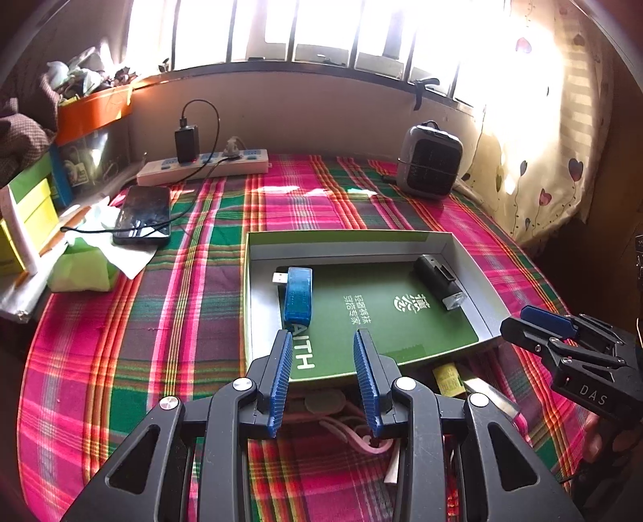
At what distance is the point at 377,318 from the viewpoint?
0.702 feet

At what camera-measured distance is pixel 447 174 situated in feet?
1.268

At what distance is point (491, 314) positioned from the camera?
215 millimetres

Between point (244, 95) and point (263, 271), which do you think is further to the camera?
point (244, 95)

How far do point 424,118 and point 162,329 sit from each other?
0.674 metres

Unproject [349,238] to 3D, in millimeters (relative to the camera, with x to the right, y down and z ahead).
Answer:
(30, -35, 252)

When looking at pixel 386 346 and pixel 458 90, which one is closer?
pixel 386 346

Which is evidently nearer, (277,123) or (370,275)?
(370,275)

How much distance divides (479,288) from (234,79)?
1.944ft

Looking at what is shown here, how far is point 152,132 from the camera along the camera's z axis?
42.1 centimetres

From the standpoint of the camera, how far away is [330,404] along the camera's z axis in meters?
0.137

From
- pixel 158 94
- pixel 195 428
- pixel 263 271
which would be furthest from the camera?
pixel 158 94

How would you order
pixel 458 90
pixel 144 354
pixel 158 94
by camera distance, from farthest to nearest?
pixel 458 90, pixel 158 94, pixel 144 354

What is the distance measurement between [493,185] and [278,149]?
570 millimetres

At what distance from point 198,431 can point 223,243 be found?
8.89 inches

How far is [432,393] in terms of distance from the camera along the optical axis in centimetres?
7.0

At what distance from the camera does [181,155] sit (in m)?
0.361

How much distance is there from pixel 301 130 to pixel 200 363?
51.8cm

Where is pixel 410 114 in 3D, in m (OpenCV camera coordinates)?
(0.223, -0.391, 0.489)

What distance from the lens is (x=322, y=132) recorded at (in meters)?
0.506

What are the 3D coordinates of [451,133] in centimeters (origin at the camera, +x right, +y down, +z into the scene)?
(35.5, -37.8, 52.4)

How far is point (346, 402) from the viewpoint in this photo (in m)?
0.143

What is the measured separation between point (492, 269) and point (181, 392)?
0.397m
